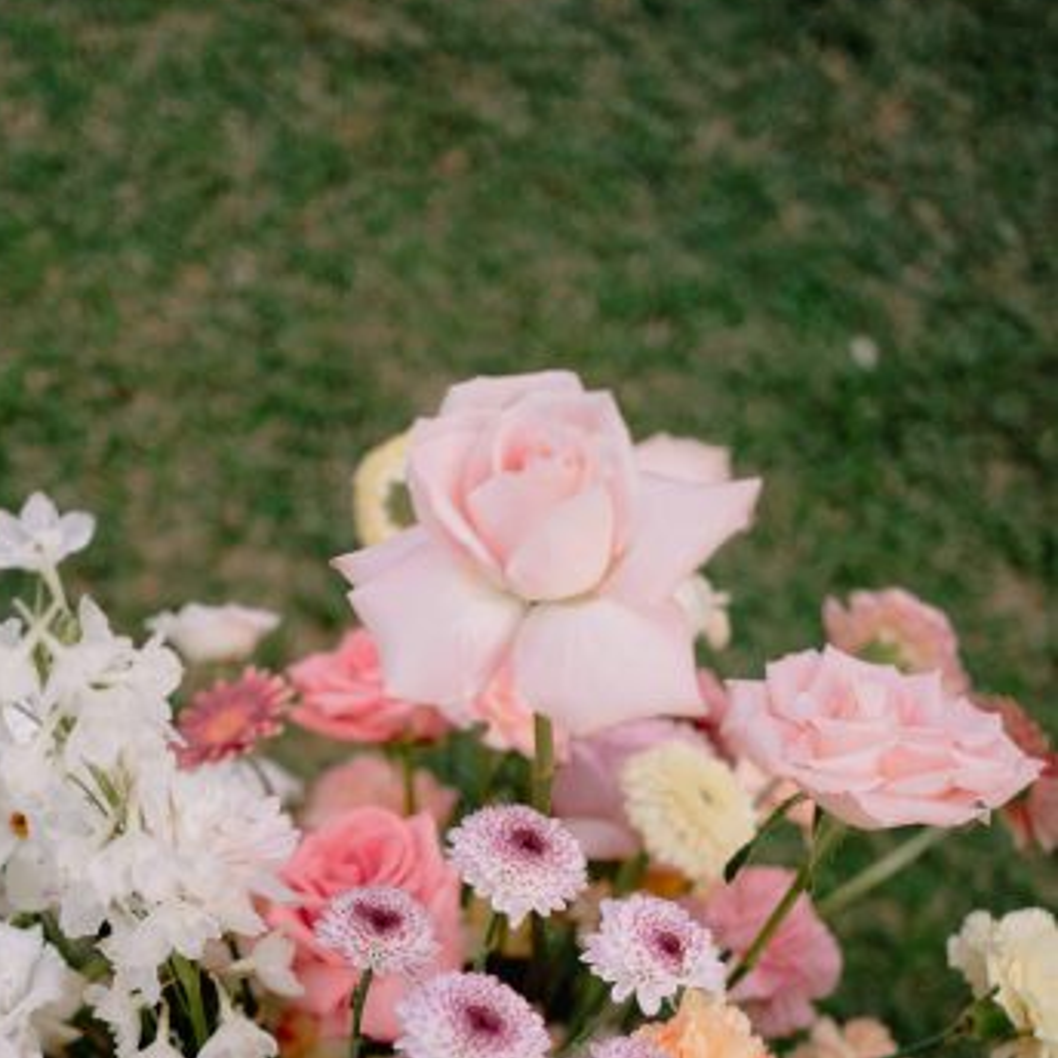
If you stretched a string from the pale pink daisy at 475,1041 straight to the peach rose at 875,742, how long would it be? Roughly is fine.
0.14 metres
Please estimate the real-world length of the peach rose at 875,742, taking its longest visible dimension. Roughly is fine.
0.09 metres
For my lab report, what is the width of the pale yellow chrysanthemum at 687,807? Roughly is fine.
0.04 metres
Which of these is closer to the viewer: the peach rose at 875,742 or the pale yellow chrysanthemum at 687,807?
the peach rose
